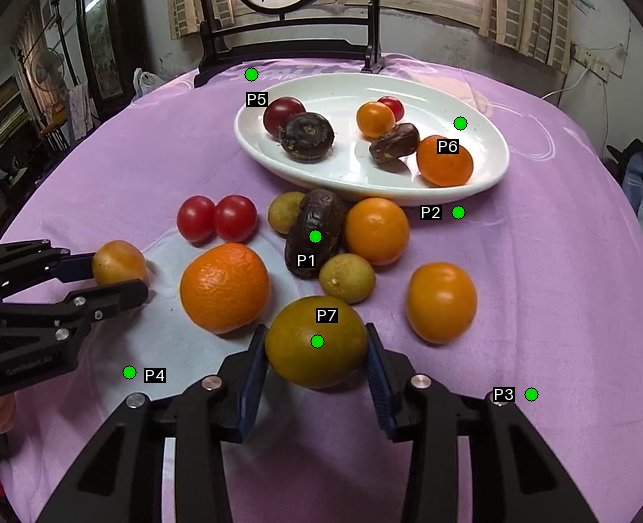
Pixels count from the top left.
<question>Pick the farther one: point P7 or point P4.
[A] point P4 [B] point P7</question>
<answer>A</answer>
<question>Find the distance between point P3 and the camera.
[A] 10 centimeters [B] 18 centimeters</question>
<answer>A</answer>
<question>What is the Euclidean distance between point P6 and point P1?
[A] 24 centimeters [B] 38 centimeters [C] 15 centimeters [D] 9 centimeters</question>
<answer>A</answer>
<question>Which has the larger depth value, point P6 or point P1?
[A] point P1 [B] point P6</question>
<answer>B</answer>
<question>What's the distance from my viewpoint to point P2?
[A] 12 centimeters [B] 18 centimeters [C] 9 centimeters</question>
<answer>B</answer>
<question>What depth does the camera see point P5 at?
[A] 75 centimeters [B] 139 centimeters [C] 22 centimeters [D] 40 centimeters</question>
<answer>D</answer>
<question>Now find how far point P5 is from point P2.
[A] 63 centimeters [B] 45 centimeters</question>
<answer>B</answer>
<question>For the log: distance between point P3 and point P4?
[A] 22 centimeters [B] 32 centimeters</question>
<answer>A</answer>
